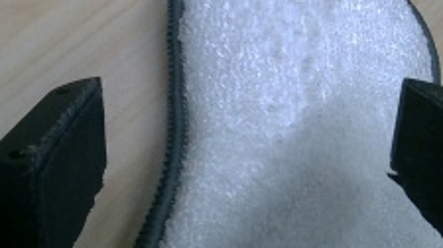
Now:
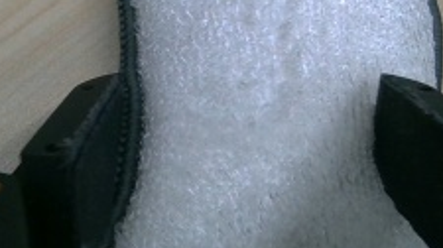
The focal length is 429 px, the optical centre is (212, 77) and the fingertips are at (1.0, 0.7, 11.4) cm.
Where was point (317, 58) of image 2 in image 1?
[334, 87]
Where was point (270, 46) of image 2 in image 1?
[295, 77]
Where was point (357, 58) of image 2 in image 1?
[367, 88]
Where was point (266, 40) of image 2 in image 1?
[291, 72]
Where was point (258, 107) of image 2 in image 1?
[285, 128]
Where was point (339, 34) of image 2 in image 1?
[352, 68]
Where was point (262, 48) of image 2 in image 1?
[288, 78]
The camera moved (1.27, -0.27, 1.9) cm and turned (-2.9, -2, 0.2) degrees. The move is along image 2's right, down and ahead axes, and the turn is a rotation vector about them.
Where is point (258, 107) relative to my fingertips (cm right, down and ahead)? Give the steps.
Match in image 1: (285, 128)
Lens distortion: small
With the camera's turn undone = (285, 128) rotated by (2.9, 2, -0.2) degrees = (300, 106)
Parallax in x = 300 - 258 = 42 px
Pixels from centre = 300 - 212 = 88 px
Depth = (focal length · move right - pixels from centre · move ahead) / parallax = (429 · 1.27 - 88 · 1.9) / 42 = (544.83 - 167.2) / 42 = 377.63 / 42 = 9.0 cm
Right of the camera = (x - centre x) · depth / focal length = (258 - 212) · 9.0 / 429 = 1.0 cm
Down from the camera = (y - centre y) · depth / focal length = (107 - 77) · 9.0 / 429 = 0.6 cm
Offset = (right, down, depth) - fingertips = (1.0, 0.6, 9.0) - (1.0, 0.7, 11.4) = (0.0, -0.1, -2.4) cm
If I closed now, would that point be between the fingertips? yes
